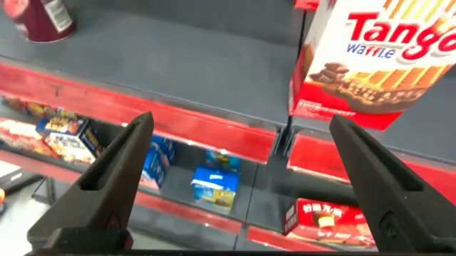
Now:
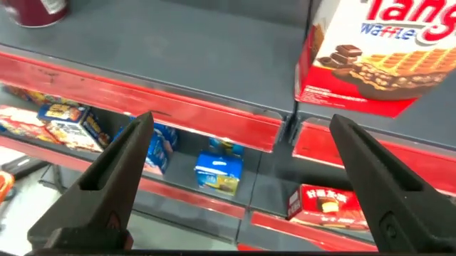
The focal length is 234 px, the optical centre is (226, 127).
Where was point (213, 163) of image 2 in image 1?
[210, 176]
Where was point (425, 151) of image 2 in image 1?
[412, 163]
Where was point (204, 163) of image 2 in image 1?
[201, 176]
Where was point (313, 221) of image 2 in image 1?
[309, 236]
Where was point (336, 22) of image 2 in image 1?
[324, 42]
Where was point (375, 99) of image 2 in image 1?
[364, 112]
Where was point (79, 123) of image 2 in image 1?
[78, 136]
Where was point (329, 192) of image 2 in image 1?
[325, 206]
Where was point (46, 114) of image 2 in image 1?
[45, 127]
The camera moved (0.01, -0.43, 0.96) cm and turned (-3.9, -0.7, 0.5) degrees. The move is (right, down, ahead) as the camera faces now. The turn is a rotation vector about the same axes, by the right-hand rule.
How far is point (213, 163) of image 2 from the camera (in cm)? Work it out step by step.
In image 1: (210, 176)
Lens distortion: small
With the camera's turn undone = (210, 176) rotated by (3.9, 0.7, -0.5) degrees = (213, 160)
Shift in y = 160 - 163 = -3 px, too small to triangulate
Depth by eye ≈ 49.9 cm
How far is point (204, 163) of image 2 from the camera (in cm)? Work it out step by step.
In image 1: (201, 176)
Lens distortion: small
With the camera's turn undone = (201, 176) rotated by (3.9, 0.7, -0.5) degrees = (205, 160)
Shift in y = 160 - 163 = -3 px, too small to triangulate
Depth by eye ≈ 50.0 cm
